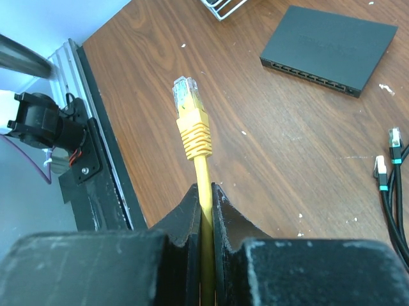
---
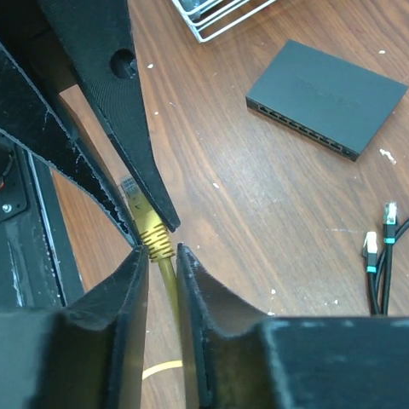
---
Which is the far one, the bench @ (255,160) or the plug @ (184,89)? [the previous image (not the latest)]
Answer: the bench
